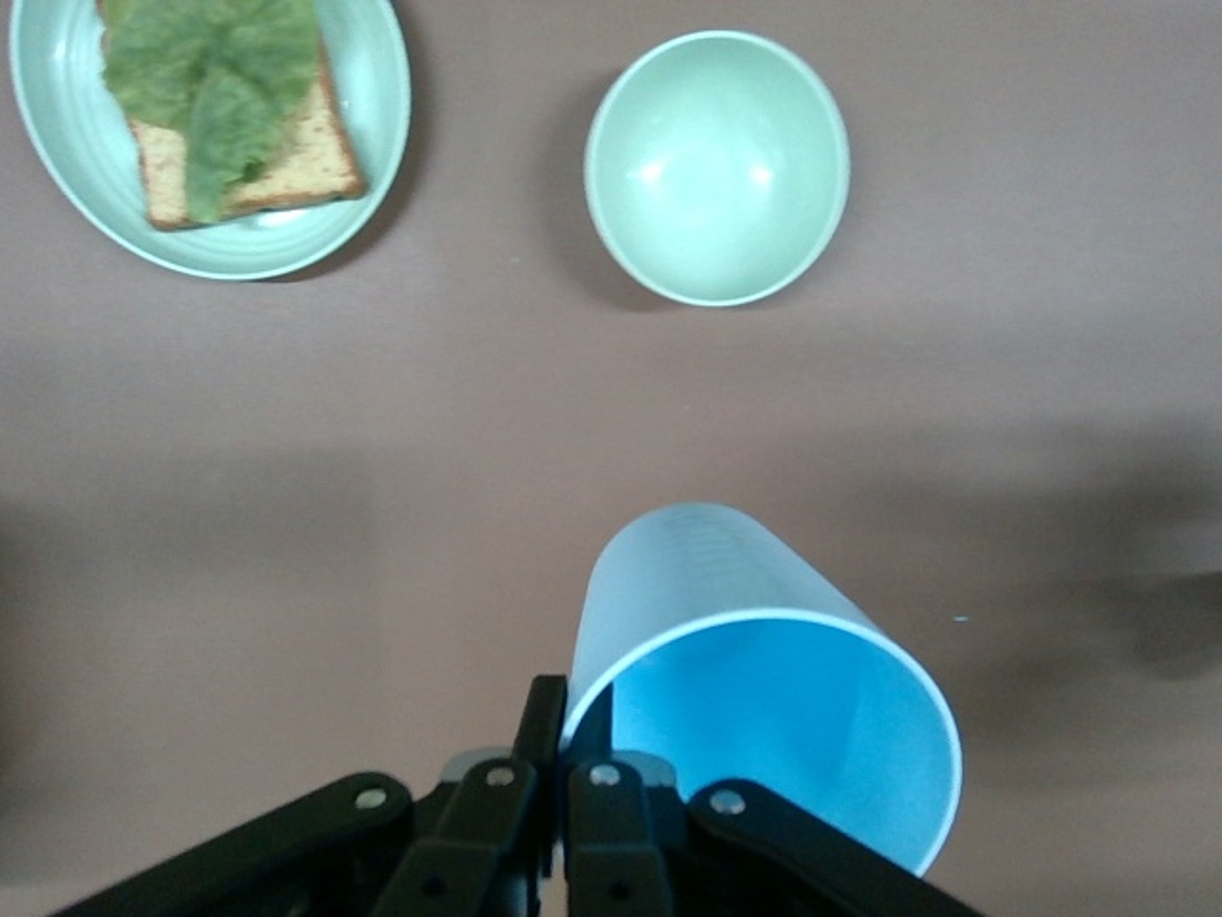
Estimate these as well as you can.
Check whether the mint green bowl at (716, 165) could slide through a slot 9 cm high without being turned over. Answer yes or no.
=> Yes.
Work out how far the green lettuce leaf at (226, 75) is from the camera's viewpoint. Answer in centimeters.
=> About 36.7 cm.
